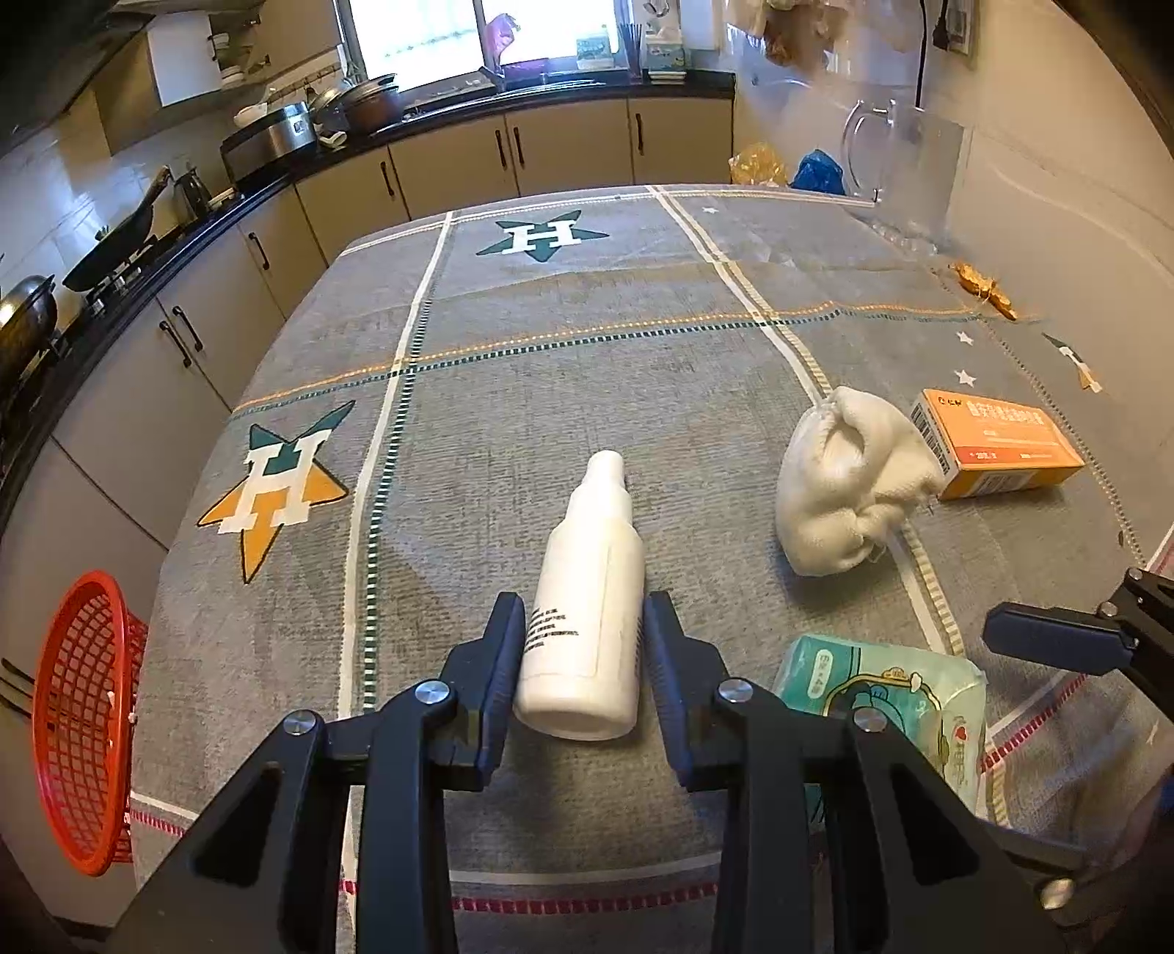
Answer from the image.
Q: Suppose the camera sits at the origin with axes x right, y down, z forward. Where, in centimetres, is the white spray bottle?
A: (0.1, 2.5, 10.9)
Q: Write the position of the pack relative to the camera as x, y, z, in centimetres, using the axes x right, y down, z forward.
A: (8.2, 5.6, 9.5)
